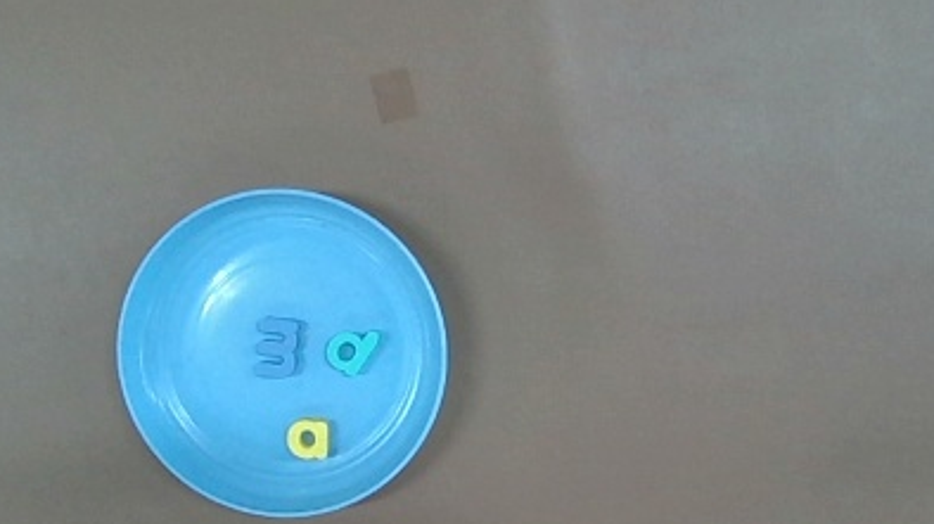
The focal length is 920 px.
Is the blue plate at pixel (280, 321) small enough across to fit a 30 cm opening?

yes

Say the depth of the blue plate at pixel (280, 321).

22.3 in

